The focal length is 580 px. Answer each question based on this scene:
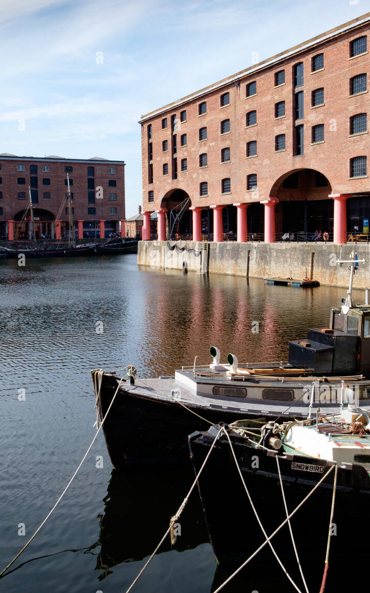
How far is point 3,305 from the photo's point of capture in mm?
41926

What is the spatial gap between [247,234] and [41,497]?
5554cm

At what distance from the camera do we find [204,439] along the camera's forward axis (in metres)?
11.2

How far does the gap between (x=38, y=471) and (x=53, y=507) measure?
2.04m

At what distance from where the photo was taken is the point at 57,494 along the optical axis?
13.6 meters

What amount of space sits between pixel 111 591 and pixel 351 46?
149 feet

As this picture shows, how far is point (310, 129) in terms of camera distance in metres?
50.0

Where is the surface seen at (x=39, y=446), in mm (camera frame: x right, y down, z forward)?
(-4091, 4226, 16246)

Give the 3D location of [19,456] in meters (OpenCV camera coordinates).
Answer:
(-4.47, 4.32, 15.58)

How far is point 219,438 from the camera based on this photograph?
36.4ft

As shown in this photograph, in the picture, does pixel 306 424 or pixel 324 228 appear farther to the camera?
pixel 324 228

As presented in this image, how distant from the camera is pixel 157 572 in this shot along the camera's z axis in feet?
35.4

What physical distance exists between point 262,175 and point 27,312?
2820cm

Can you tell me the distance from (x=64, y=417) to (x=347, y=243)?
107ft

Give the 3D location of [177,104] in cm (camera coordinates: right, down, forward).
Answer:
(-87, -2309, 6865)

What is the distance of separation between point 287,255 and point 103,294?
17.0 metres

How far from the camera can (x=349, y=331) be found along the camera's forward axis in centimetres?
1588

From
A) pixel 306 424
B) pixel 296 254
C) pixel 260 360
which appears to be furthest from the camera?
pixel 296 254

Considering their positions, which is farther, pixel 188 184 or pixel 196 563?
pixel 188 184

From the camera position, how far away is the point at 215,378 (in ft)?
51.1

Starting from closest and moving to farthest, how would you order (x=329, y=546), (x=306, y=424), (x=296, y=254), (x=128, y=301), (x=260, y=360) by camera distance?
1. (x=329, y=546)
2. (x=306, y=424)
3. (x=260, y=360)
4. (x=128, y=301)
5. (x=296, y=254)

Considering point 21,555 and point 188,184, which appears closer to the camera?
point 21,555

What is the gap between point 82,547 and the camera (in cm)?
1158
